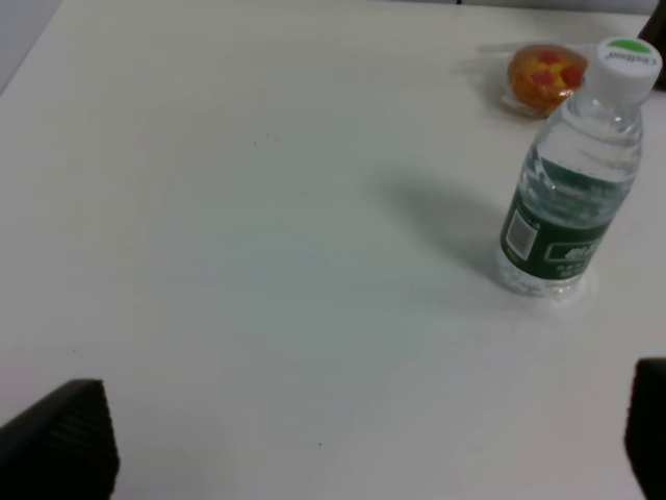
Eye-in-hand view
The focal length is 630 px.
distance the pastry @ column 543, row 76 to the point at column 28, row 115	424 millimeters
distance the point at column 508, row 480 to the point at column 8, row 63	537 millimeters
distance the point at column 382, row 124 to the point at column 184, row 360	258 millimeters
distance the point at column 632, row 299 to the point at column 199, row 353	287 millimeters
